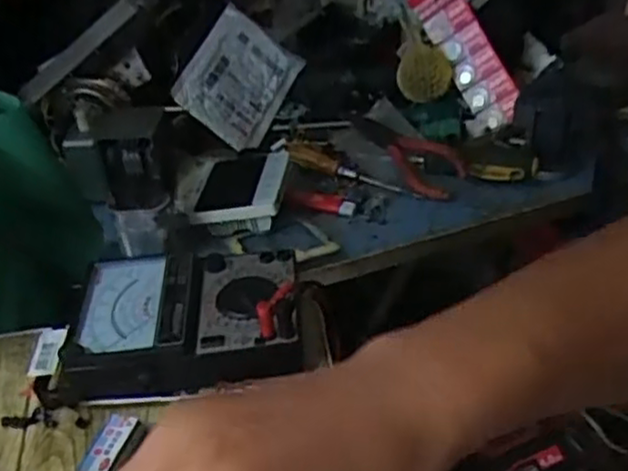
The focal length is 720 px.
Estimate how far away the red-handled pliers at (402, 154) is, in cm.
74.5
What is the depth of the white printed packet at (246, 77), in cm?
79.1
